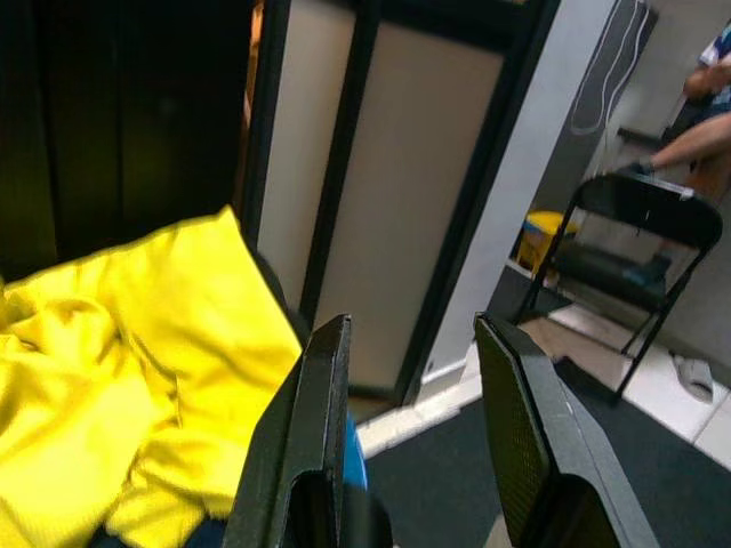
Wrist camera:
sensor-to-yellow garment at pixel (136, 343) distance (cm): 26.6
the point at (532, 365) camera distance (cm): 8.4
the point at (59, 29) z-depth (cm): 27.0
the point at (334, 79) distance to camera (cm): 81.7
spatial distance the yellow garment at pixel (136, 343) to the point at (242, 85) (cm): 20.8
depth margin the point at (242, 85) over the point at (190, 258) (cm): 7.7
